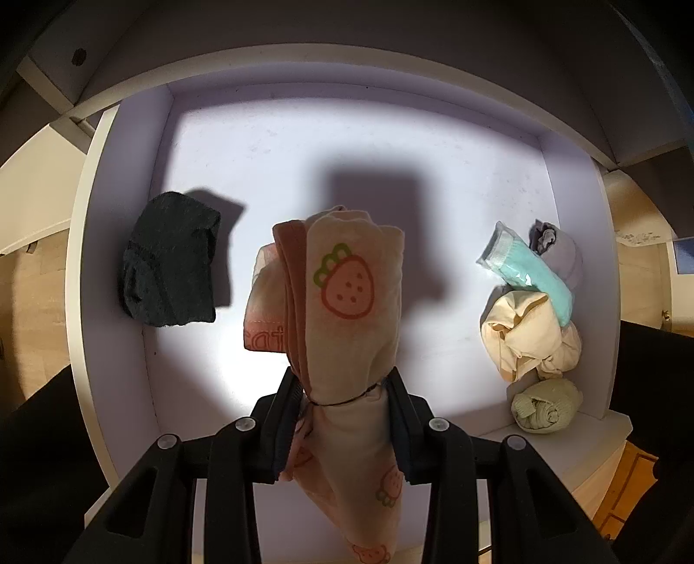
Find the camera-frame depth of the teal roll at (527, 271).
Around 7.0 inches.

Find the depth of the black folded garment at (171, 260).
Around 5.7 inches.

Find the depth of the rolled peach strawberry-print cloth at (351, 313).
Around 3.3 inches.

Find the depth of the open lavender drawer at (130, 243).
Around 5.4 inches.

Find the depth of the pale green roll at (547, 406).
Around 6.6 inches.

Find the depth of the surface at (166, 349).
Around 6.7 inches.

